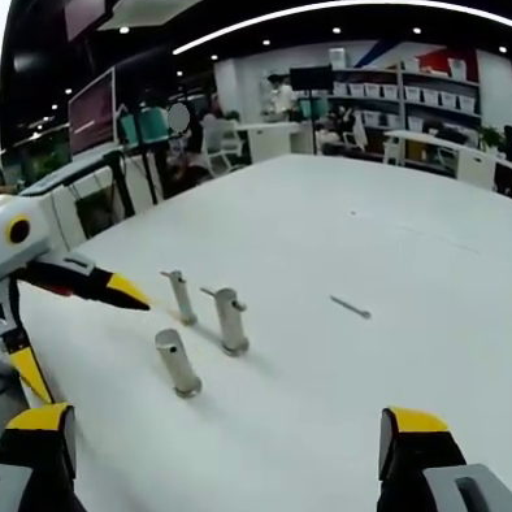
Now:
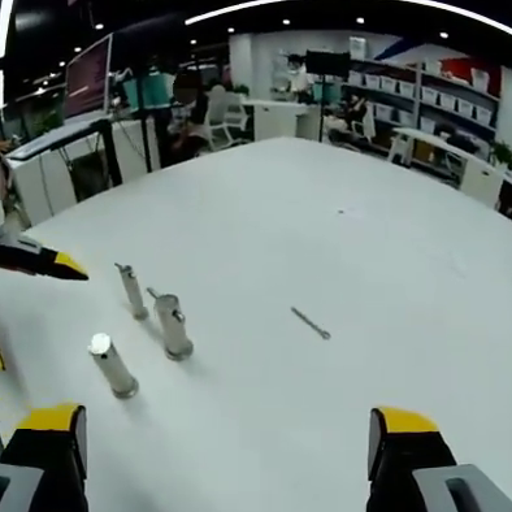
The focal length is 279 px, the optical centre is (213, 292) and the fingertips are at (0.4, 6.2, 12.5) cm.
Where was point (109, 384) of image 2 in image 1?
[173, 383]
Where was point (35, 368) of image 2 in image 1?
[85, 401]
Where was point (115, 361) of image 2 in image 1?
[181, 356]
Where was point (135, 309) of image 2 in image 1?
[184, 315]
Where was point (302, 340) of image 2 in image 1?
[347, 324]
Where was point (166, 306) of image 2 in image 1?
[225, 299]
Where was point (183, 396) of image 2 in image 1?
[248, 387]
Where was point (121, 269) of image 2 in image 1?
[170, 276]
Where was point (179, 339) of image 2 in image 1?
[236, 336]
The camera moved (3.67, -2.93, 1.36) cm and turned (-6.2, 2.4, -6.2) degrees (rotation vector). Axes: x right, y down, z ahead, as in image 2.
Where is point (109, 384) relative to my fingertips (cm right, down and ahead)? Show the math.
In image 1: (173, 383)
Lens distortion: too large to triangulate
Estimated depth ≈ 21.0 cm
Right of the camera ≈ -8.6 cm
Down from the camera ≈ 7.6 cm
From the fingertips = (right, down, depth) − fingertips = (-8.6, 7.6, 21.0) − (0.4, 6.2, 12.5) = (-9.0, 1.4, 8.5) cm
Between the fingers? no
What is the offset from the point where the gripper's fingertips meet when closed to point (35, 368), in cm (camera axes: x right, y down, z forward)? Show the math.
In image 1: (85, 401)
Lens distortion: too large to triangulate
Estimated depth ≈ 24.3 cm
Right of the camera ≈ -18.8 cm
Down from the camera ≈ 8.1 cm
From the fingertips = (right, down, depth) − fingertips = (-18.8, 8.1, 24.3) − (0.4, 6.2, 12.5) = (-19.2, 1.9, 11.8) cm
Between the fingers? no
